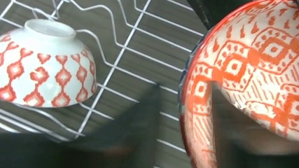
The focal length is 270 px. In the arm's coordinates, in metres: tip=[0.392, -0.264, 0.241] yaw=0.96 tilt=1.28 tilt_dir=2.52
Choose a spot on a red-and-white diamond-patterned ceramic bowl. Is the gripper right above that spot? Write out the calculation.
Red-and-white diamond-patterned ceramic bowl: at (36, 66)
Where the gripper would land: (184, 88)
Error right in the image ≈ -0.132 m
Error up in the image ≈ 0.043 m
Image right, in the arm's axes = (cos(yaw), sin(yaw)) = (cos(0.96), sin(0.96)) = (0.574, 0.819)
Image up, in the arm's axes = (-sin(yaw), cos(yaw)) = (-0.819, 0.574)
Move = error right × image right + error up × image up = -0.132 × (0.574, 0.819) + 0.043 × (-0.819, 0.574) = (-0.111, -0.083) m
Goal = tip + move = (0.392, -0.264) + (-0.111, -0.083) = (0.281, -0.347) m
Length of the move = √((-0.111)² + (-0.083)²) = 0.139 m
Lined up (within 0.02 m)? 0.139 ≥ 0.02, so no
